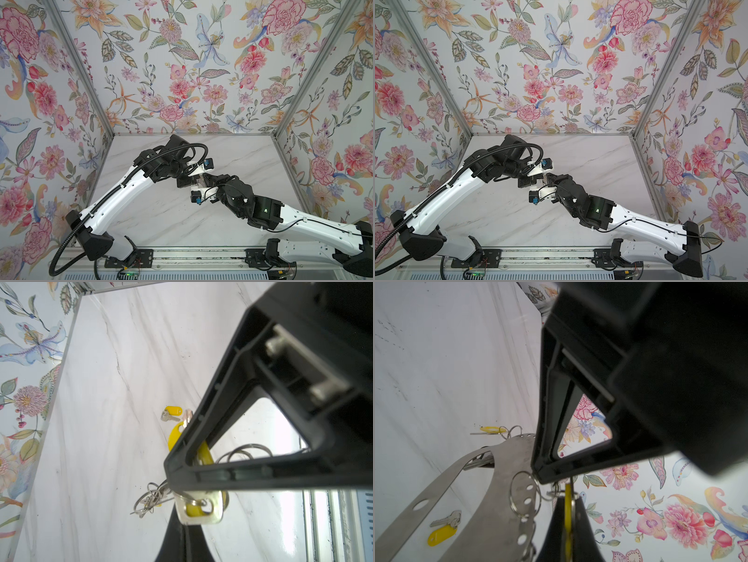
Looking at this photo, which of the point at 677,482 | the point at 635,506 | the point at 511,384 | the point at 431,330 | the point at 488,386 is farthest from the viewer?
the point at 635,506

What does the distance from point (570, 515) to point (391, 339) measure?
0.374m

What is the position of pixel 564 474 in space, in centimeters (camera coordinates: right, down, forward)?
(0.2, 2.6, 8.6)

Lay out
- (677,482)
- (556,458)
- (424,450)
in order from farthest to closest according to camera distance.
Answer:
(677,482)
(424,450)
(556,458)

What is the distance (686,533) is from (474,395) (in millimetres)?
770

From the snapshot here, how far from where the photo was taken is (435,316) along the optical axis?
1.050 ft

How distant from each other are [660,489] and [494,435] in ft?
1.935

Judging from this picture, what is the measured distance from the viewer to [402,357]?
0.272 metres

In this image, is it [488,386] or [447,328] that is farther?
[488,386]

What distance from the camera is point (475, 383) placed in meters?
0.391

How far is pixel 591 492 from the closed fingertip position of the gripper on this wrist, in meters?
0.635

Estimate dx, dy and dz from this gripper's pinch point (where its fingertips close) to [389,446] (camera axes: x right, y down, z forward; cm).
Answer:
(-26.5, -1.1, 15.6)

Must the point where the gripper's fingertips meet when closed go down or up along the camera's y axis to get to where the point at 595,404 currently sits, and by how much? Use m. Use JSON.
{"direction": "up", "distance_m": 0.052}

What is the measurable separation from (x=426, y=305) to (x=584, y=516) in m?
0.440

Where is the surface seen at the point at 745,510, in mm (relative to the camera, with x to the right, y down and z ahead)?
(563, 251, 466)

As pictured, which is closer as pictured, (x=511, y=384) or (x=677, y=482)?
(x=511, y=384)

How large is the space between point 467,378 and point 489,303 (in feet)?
0.775

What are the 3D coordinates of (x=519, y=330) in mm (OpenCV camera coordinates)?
(-152, -315, 570)

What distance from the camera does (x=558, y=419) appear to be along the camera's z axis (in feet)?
0.309

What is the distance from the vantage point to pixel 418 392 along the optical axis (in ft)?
0.945

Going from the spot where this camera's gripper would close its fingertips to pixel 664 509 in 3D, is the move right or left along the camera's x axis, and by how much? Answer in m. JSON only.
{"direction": "right", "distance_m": 0.368}

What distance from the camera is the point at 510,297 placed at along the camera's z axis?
21.25 inches

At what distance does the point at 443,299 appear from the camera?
0.335 meters

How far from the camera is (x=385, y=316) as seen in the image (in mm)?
255

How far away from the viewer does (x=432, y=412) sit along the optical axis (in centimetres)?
30.6

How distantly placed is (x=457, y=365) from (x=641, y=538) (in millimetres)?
777

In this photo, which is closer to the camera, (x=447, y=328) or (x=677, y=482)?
(x=447, y=328)
